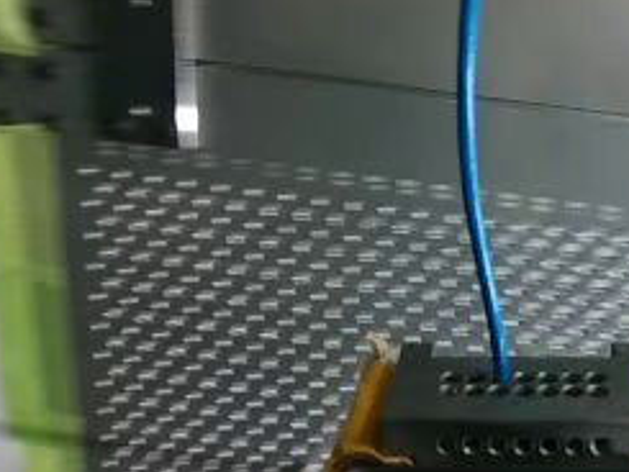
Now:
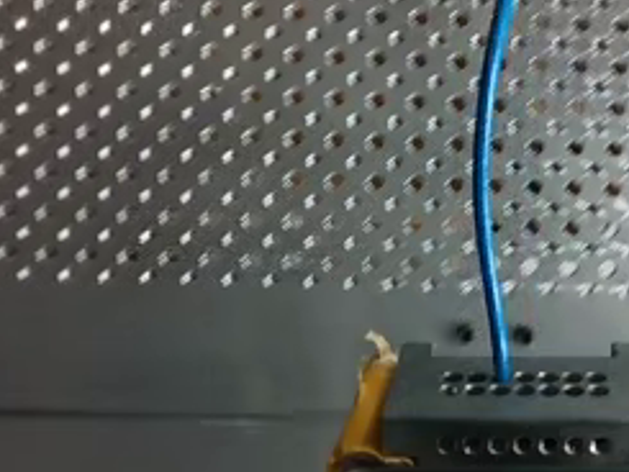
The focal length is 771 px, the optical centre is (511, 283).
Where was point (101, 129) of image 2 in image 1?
out of view
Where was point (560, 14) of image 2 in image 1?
out of view
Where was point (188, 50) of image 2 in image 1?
out of view
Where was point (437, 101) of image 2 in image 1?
out of view
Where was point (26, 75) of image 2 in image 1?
out of view
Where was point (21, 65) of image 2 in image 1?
out of view
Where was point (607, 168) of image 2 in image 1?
out of view
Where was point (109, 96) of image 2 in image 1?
out of view
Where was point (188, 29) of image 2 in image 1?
out of view
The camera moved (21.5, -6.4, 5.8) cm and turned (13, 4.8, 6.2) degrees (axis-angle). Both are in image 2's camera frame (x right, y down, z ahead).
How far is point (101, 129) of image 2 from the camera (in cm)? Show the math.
Match in image 1: out of view, so can't triangulate
Depth by eye ≈ 37.9 cm
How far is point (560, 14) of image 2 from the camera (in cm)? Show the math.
Match in image 1: out of view, so can't triangulate
Depth by eye ≈ 38.3 cm
